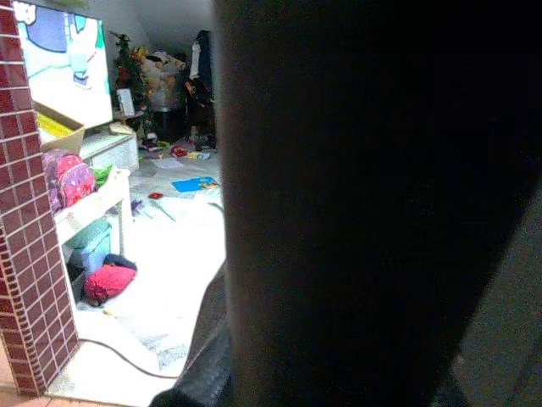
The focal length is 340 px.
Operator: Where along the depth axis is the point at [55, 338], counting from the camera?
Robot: The camera is 0.89 metres from the point at [55, 338].
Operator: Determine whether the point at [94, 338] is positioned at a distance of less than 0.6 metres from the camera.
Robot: no
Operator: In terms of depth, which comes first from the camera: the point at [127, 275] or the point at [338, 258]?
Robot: That would be the point at [338, 258].
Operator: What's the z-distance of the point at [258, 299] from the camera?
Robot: Roughly 0.07 metres.
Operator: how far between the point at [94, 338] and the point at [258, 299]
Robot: 1.18 metres
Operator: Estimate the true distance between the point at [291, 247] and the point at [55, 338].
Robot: Close to 1.06 metres.
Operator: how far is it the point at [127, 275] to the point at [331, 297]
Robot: Somewhere around 1.34 metres.
